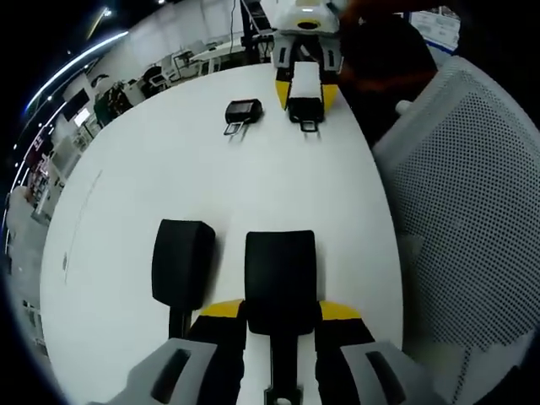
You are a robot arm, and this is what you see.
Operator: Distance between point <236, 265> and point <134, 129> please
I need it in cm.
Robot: 48.9
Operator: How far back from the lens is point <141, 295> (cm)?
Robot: 13.7
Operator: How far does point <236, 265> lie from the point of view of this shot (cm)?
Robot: 14.8
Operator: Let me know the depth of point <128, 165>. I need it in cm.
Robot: 24.7
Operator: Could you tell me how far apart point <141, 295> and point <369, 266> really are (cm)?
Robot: 23.1
